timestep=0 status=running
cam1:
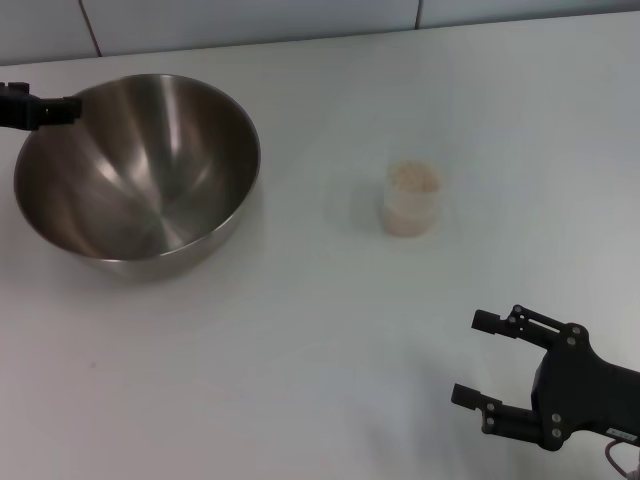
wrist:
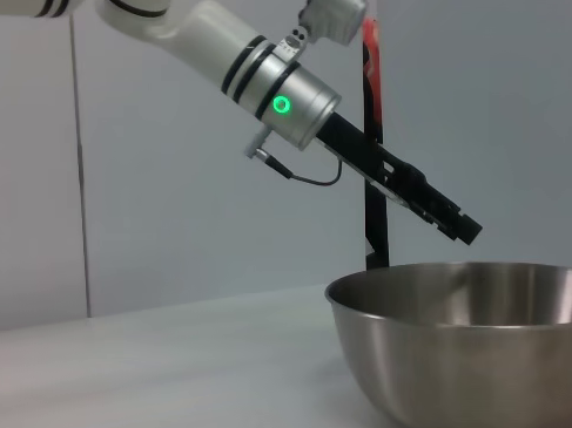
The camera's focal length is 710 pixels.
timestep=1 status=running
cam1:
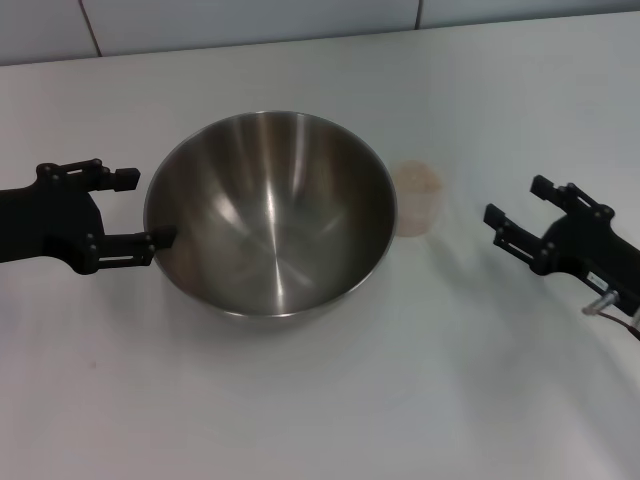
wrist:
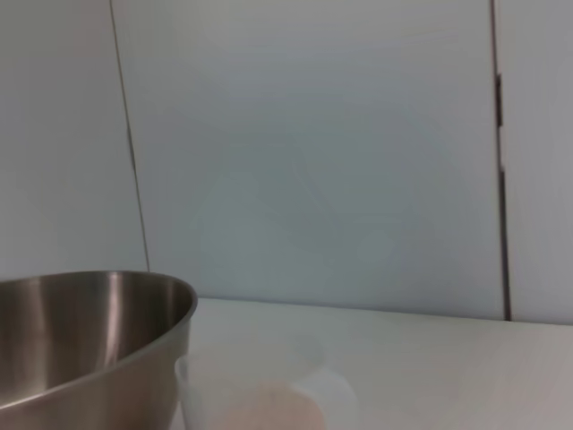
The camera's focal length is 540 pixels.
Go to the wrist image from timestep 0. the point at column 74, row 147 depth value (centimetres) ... 83.9
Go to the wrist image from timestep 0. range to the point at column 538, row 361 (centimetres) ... 40.7
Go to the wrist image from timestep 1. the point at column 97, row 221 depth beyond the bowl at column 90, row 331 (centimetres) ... 31.1
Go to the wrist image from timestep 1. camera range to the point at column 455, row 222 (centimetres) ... 48.2
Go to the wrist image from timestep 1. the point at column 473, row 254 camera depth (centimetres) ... 48.2
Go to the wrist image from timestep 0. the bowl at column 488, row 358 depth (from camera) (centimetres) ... 41.1
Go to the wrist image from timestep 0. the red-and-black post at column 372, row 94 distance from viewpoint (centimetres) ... 103.9
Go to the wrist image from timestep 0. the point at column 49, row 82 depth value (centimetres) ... 81.9
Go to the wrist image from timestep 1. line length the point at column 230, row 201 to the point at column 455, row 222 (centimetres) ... 23.5
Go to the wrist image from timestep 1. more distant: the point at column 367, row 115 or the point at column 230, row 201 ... point at column 230, row 201
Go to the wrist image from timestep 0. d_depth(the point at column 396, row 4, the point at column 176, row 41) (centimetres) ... 37.9
